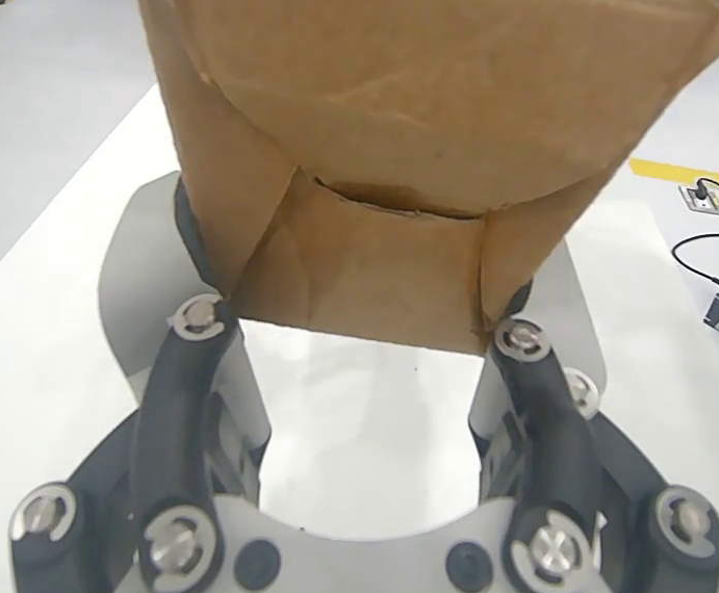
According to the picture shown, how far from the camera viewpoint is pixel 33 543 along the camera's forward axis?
73 mm

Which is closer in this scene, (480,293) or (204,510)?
(204,510)

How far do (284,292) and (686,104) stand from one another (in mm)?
2448

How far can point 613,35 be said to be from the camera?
0.055 metres

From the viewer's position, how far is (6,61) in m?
1.641

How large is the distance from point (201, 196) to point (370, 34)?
0.143 ft

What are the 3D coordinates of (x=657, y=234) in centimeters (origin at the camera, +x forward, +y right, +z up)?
(51.9, 31.9, 6.4)

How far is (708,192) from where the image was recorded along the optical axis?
1577 mm

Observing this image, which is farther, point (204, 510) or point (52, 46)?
point (52, 46)

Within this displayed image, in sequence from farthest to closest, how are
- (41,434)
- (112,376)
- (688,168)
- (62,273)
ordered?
(688,168), (62,273), (112,376), (41,434)

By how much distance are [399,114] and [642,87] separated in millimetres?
32

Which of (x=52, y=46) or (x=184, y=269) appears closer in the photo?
(x=184, y=269)

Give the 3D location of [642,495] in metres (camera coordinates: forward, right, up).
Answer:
(0.078, 0.043, -0.030)

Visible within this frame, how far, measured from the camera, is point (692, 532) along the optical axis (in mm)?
72

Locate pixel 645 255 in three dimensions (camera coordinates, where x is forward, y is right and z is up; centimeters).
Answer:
(49.5, 29.0, 4.0)

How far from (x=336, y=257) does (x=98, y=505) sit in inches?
2.15

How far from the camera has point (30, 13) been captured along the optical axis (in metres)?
1.887

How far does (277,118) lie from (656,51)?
5.1cm

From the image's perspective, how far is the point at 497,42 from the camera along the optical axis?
5.8 centimetres

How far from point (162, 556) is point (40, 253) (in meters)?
0.412

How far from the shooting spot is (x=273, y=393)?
1.155 feet

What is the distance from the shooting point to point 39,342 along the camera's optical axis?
13.82 inches

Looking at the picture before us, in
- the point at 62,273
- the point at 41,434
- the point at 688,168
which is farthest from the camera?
the point at 688,168
